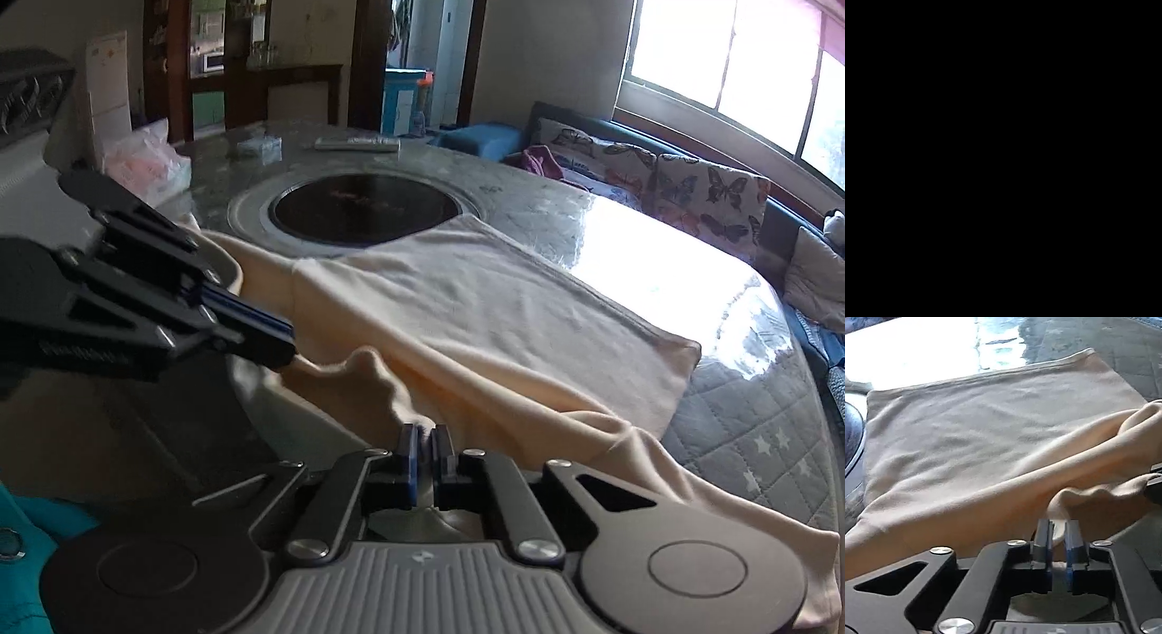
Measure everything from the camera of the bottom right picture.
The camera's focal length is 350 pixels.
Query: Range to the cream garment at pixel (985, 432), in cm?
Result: approx. 31.2 cm
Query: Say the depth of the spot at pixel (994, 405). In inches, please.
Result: approx. 13.7 in
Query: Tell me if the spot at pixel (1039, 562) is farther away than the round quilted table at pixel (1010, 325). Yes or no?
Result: no
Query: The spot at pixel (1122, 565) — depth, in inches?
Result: approx. 3.7 in
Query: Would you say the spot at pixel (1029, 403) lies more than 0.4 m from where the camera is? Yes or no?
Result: no
